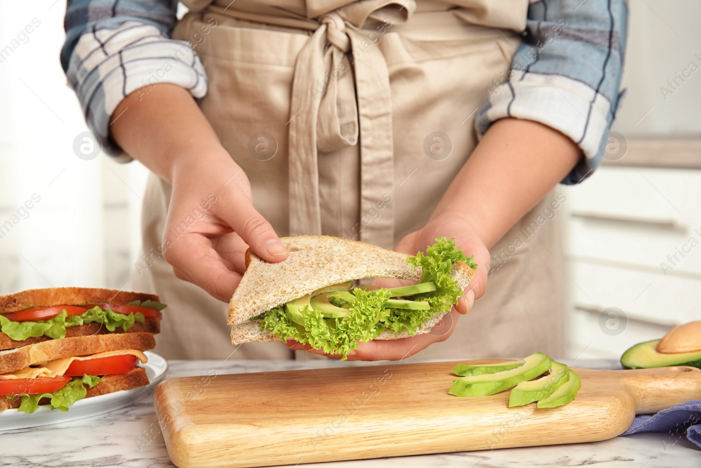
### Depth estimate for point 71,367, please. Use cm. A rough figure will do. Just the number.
58

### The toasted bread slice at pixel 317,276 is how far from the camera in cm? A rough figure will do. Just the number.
56

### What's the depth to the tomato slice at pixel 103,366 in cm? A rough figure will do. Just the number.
59

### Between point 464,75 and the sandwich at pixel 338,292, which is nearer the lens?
sandwich at pixel 338,292

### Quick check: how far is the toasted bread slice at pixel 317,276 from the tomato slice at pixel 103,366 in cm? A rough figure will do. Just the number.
15

